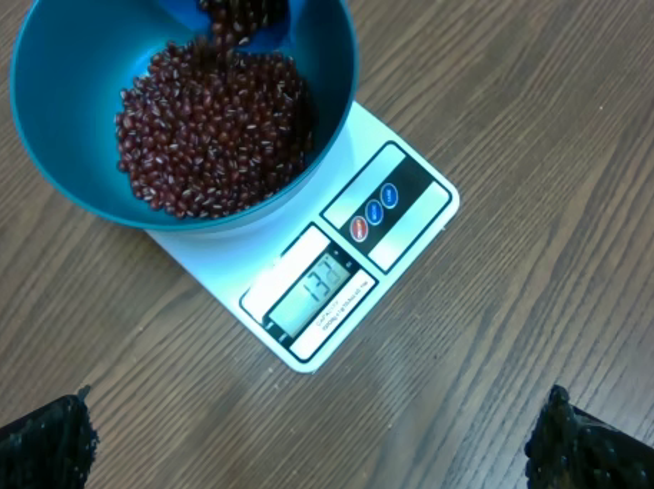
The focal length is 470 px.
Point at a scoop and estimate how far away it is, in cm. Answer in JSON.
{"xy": [272, 37], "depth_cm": 28.3}
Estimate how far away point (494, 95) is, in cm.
32.4
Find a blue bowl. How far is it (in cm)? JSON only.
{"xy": [88, 43], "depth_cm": 25.7}
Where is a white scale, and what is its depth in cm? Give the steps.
Location: (298, 269)
Edge pixels: (226, 308), (392, 132)
Size in pixels = sqrt((392 - 226)**2 + (308 - 132)**2) = 242 px
Physical size ~ 15.1 cm
Depth = focal length * physical size / size in pixels = 470 * 15.1 / 242 = 29.3 cm
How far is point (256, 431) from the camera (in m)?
0.281
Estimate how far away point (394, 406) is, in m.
0.283
